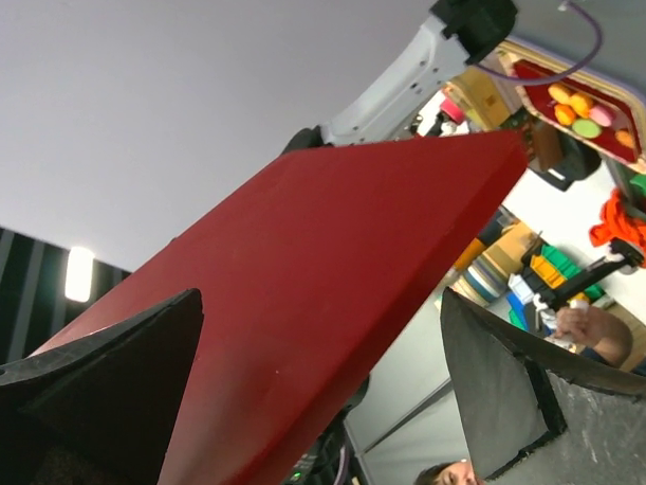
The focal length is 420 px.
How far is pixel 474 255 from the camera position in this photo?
9.272 ft

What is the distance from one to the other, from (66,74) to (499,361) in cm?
75.3

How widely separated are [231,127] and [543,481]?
0.779m

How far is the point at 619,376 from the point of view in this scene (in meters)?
0.069

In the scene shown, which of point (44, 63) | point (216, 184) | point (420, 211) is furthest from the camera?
point (216, 184)

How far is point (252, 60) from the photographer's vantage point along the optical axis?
71.5 centimetres

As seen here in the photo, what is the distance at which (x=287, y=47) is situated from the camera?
0.719 m

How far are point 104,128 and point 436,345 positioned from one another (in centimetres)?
263.0

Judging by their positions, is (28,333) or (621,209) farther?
(28,333)

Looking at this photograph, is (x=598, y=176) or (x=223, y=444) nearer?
(x=223, y=444)

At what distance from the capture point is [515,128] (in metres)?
0.945

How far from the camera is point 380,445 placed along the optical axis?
2.988 m

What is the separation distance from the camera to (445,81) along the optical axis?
1.656 feet

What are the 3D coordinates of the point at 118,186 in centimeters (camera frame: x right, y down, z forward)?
(-38.0, -10.3, 78.0)

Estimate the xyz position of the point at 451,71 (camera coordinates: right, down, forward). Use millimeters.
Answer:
(157, -208, 499)

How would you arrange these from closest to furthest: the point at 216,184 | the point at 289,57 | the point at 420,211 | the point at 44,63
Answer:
the point at 420,211, the point at 44,63, the point at 289,57, the point at 216,184

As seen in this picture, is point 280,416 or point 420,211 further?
point 420,211

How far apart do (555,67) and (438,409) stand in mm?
2550

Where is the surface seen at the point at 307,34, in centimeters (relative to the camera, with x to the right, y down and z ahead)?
(-2.7, -36.0, 71.7)

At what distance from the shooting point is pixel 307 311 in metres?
0.141

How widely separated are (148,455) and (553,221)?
2.372 m

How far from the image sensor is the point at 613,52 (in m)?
0.538

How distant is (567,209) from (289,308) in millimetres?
2036
